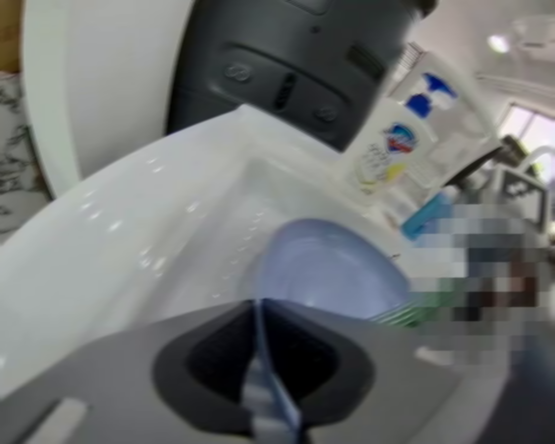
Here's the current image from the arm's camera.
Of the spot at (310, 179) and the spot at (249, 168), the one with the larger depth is the spot at (310, 179).
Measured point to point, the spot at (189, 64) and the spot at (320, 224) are 44.2 centimeters apart.
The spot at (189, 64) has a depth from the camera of 28.7 centimeters.
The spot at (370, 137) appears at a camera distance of 20.9 centimeters.
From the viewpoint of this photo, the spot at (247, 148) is 20.3 centimeters away.
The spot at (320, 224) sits 20.8 centimeters from the camera.
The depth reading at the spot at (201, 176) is 13.0 centimeters.
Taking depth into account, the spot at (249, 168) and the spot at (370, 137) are 16.1 centimeters apart.
